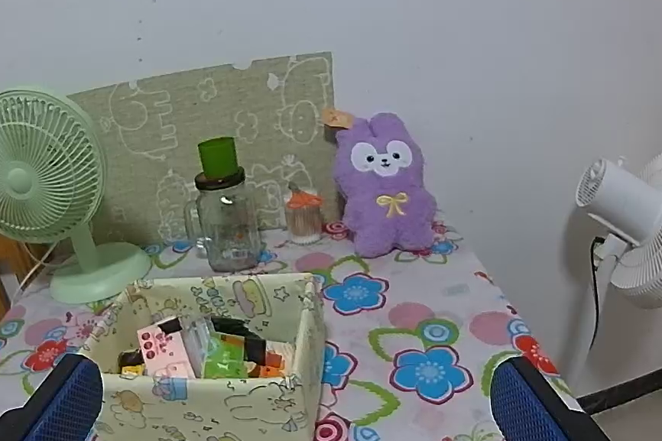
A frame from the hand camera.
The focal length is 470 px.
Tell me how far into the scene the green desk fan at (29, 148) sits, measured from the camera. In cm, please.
The green desk fan at (29, 148) sits about 51.0 cm away.
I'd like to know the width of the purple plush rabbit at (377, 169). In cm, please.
I'd estimate 11.9 cm.
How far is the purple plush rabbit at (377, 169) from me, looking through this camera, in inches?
About 26.3 in.
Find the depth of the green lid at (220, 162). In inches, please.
The depth is 24.9 in.
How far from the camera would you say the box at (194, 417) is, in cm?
Close to 33.9 cm.
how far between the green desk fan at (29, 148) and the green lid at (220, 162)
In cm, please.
approx 25.7 cm
